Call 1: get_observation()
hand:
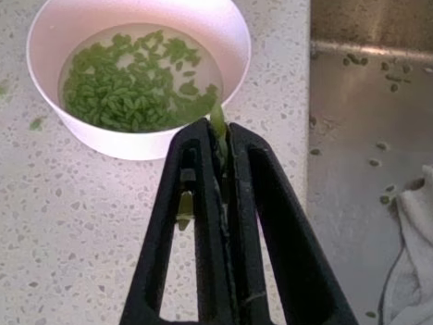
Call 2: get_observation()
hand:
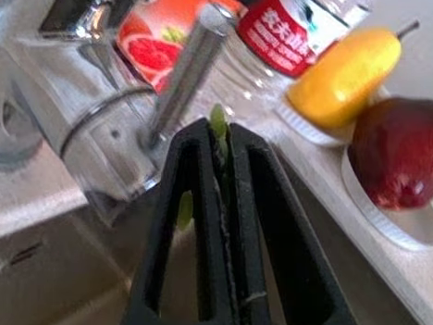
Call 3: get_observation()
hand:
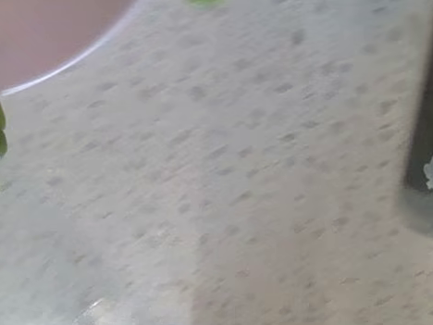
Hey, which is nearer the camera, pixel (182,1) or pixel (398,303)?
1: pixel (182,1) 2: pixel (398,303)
1
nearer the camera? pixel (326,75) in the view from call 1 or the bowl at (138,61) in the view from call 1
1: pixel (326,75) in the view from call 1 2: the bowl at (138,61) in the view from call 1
2
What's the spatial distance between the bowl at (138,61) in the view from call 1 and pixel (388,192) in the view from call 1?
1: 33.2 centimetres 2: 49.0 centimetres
1
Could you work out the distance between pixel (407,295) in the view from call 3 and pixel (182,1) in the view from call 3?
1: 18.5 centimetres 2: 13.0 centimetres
2
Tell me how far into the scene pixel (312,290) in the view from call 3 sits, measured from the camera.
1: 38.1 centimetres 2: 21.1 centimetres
2
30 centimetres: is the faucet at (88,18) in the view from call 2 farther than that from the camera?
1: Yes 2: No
2
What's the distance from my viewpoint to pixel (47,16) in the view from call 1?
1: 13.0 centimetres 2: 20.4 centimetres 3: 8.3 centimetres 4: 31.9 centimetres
4
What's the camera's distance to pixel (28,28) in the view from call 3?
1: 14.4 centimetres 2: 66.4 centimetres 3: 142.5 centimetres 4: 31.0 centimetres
1
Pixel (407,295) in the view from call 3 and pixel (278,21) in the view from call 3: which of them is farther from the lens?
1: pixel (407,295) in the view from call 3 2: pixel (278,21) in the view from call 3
1
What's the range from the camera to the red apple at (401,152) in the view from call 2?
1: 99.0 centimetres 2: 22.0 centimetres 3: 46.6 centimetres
3
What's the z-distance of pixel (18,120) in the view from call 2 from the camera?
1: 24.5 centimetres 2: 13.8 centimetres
1
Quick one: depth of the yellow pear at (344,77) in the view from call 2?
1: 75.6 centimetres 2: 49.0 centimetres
2
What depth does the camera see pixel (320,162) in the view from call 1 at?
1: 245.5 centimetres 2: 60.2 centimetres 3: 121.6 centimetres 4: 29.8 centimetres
2
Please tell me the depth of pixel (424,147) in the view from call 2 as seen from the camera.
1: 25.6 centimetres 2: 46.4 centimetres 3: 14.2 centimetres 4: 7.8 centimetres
2
